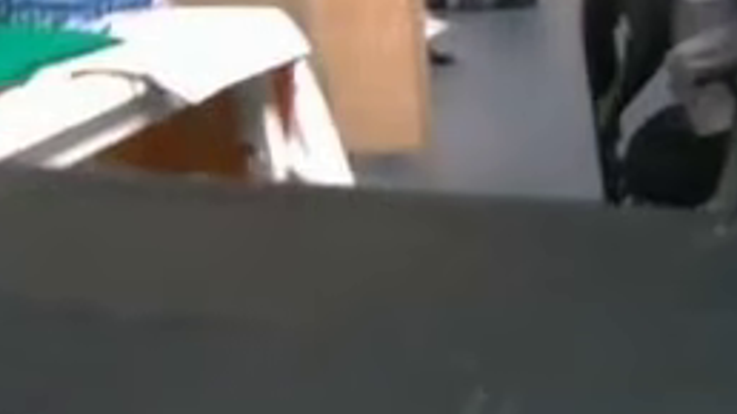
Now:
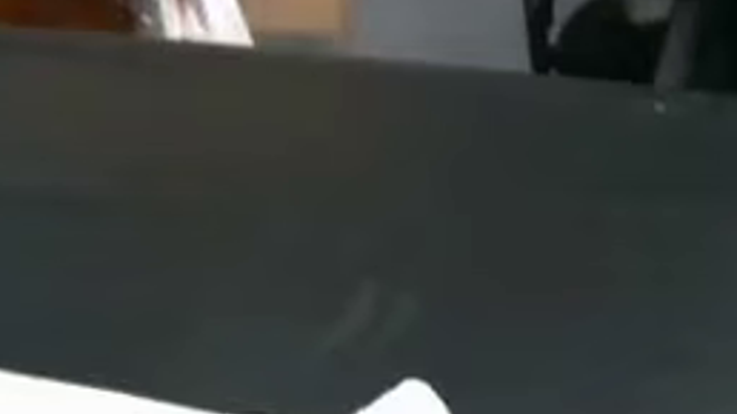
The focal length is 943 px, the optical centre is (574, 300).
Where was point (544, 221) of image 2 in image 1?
[625, 335]
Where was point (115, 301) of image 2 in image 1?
[276, 409]
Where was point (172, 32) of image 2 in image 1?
[280, 164]
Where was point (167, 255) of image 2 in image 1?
[314, 370]
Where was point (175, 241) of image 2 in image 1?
[319, 358]
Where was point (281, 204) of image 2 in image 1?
[403, 325]
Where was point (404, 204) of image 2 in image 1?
[506, 323]
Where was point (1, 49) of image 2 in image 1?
[159, 196]
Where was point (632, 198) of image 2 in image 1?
[701, 313]
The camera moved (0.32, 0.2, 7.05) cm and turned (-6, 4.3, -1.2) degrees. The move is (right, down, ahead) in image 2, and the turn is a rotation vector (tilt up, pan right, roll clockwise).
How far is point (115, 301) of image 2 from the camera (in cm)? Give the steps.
In image 1: (276, 409)
Lens distortion: small
Without the rotation = (276, 409) rotated by (6, -4.3, 1.2) degrees = (197, 304)
Shift in x = 197 - 115 = 82 px
Pixels from centre = 197 - 574 = -377 px
Depth = (focal length * move right - pixels from centre * move ahead) / shift = (943 * 0.32 - (-377) * 7.05) / 82 = (301.76 - (-2657.85)) / 82 = 2959.61 / 82 = 36.1 cm
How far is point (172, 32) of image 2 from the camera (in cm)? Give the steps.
In image 1: (280, 164)
Lens distortion: small
Without the rotation = (280, 164) rotated by (6, -4.3, 1.2) degrees = (197, 49)
Shift in x = 197 - 172 = 25 px
Pixels from centre = 197 - 574 = -377 px
Depth = (focal length * move right - pixels from centre * move ahead) / shift = (943 * 0.32 - (-377) * 7.05) / 25 = (301.76 - (-2657.85)) / 25 = 2959.61 / 25 = 118.4 cm
